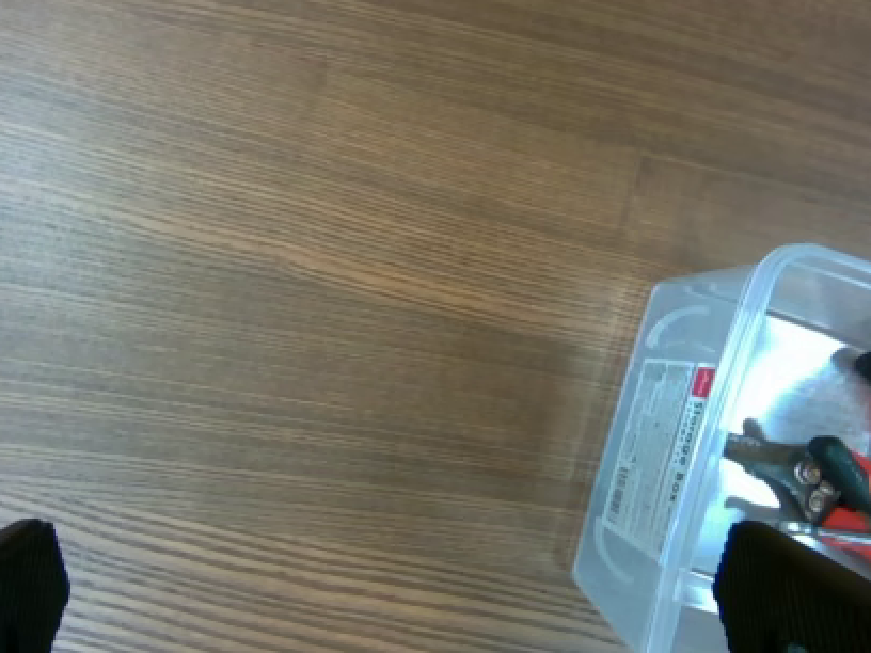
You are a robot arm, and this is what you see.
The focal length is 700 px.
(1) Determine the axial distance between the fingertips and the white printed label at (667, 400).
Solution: Approx. 17.8 cm.
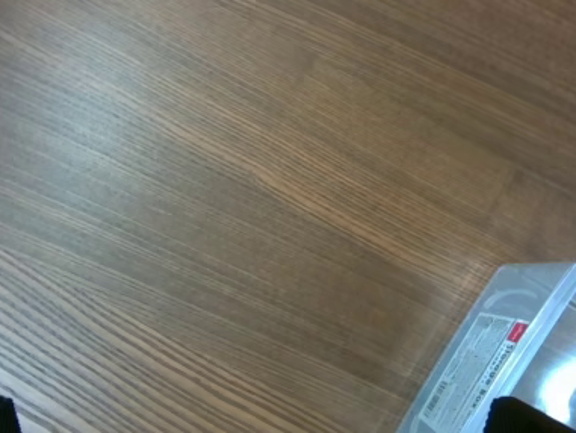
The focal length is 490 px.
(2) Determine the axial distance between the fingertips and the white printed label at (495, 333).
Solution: Approx. 16.8 cm.
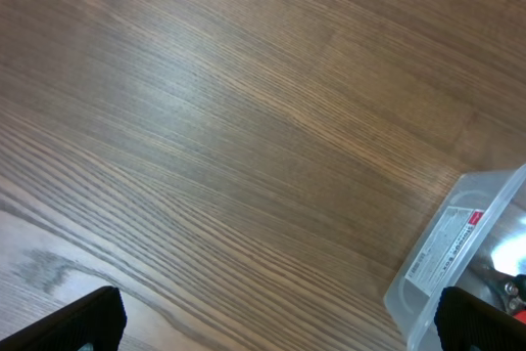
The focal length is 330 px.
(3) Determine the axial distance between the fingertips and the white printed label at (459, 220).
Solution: Approx. 17.1 cm.
